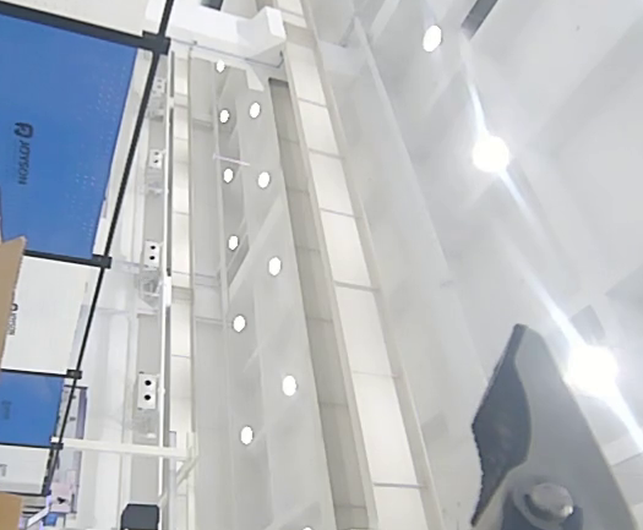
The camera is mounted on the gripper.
Which is closer: pixel [352, 327], pixel [10, 43]? Format: JSON

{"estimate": "pixel [10, 43]"}

Can you tell how far pixel [423, 94] is from the camera? [meters] Format: JSON

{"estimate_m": 6.44}

I'd like the distance from the camera to pixel [105, 480]. [meters] Format: JSON

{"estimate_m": 6.65}

